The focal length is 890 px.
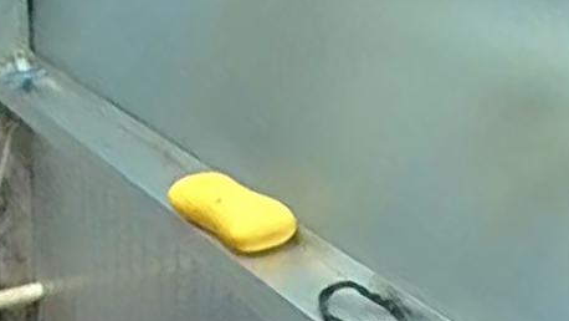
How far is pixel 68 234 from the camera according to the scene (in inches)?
42.34

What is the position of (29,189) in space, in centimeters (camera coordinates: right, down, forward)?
(-29.8, 3.4, 103.0)

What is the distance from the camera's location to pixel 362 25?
1071 millimetres

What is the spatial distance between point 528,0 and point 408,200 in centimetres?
27.2

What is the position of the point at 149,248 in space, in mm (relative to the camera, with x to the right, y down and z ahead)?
(-172, 112, 1127)

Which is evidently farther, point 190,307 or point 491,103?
point 190,307

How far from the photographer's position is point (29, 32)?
3.414 ft

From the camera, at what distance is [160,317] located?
117.9 cm

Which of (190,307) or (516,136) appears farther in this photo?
(190,307)

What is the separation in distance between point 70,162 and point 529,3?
560 mm

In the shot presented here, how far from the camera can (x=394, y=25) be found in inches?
41.85

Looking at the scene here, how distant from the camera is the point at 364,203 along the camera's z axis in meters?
1.088

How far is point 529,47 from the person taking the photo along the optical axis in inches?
40.56

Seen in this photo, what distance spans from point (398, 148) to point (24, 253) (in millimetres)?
478

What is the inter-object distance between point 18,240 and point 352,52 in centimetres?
46.1

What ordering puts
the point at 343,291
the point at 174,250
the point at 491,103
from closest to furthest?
1. the point at 343,291
2. the point at 491,103
3. the point at 174,250

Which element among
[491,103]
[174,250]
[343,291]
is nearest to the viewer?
[343,291]

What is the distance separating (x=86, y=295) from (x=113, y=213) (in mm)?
109

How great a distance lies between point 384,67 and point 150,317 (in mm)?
446

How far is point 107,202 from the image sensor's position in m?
1.077

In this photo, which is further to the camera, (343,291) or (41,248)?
(41,248)

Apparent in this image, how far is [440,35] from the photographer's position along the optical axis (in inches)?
41.31

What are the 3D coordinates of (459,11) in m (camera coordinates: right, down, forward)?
(0.203, -0.173, 1.045)
